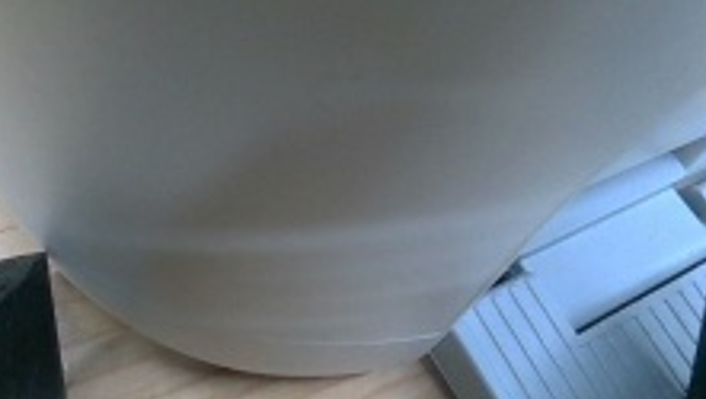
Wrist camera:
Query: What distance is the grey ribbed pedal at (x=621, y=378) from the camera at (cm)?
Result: 9.4 cm.
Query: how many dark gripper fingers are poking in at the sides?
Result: two
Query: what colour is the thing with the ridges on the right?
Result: light bluish grey
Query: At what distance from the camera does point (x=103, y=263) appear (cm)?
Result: 7.4 cm.
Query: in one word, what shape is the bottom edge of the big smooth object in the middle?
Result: curved
